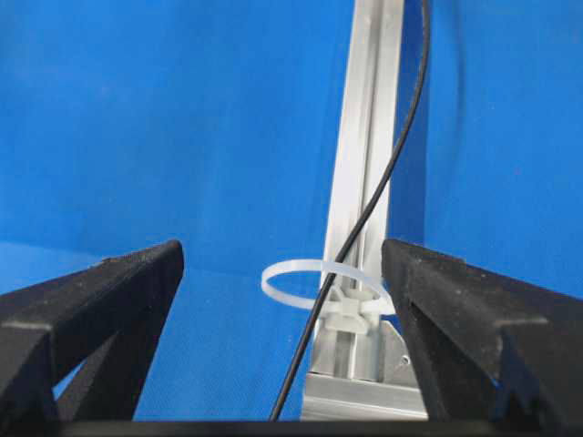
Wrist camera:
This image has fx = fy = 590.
How far off is pixel x=344, y=195 from whoever took this picture in m?
0.308
How far off is pixel x=487, y=71 from whoever took this picture in m?
0.380
How far off is pixel x=485, y=73 from whoever took this picture in m?
0.380
How far off is pixel x=218, y=327 from whoever took this picture in m?
0.300
How far off is pixel x=417, y=415 from whoever took this picture in m?
0.252
How far off is pixel x=349, y=205 from whoever took this picture in m?
0.305
Camera distance of pixel x=258, y=391 in m?
0.284
Say how far pixel x=485, y=73 is from pixel x=417, y=415. Use m.
0.231
